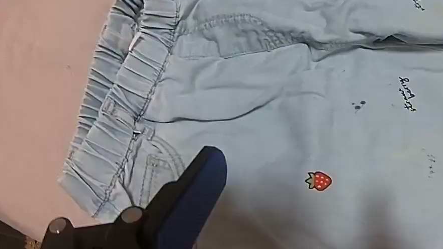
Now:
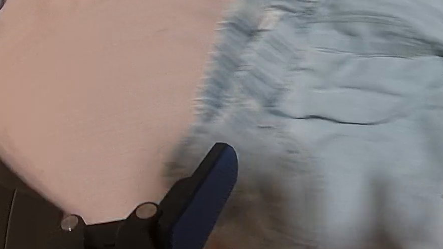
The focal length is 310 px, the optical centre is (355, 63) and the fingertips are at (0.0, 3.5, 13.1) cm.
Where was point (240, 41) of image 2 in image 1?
[115, 63]
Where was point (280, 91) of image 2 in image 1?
[147, 100]
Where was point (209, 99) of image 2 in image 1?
[88, 115]
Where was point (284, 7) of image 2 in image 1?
[150, 27]
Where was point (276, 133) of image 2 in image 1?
[146, 137]
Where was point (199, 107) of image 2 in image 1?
[83, 122]
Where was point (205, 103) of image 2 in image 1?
[86, 119]
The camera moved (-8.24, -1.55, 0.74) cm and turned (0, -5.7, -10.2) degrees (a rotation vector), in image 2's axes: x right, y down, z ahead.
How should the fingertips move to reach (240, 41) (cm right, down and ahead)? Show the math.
In image 1: (115, 63)
Lens distortion: too large to triangulate
Depth ≈ 18.8 cm
Right of the camera ≈ -7.4 cm
Down from the camera ≈ -1.4 cm
Offset = (right, down, depth) - fingertips = (-7.4, -1.4, 18.8) - (0.0, 3.5, 13.1) = (-7.4, -4.9, 5.7) cm
Between the fingers? no
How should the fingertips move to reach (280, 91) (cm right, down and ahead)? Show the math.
In image 1: (147, 100)
Lens distortion: too large to triangulate
Depth ≈ 19.7 cm
Right of the camera = (x - centre x) * depth / focal length = (280 - 355) * 19.7 / 310 = -4.8 cm
Down from the camera = (y - centre y) * depth / focal length = (91 - 63) * 19.7 / 310 = 1.8 cm
Offset = (right, down, depth) - fingertips = (-4.8, 1.8, 19.7) - (0.0, 3.5, 13.1) = (-4.8, -1.7, 6.6) cm
Between the fingers? no
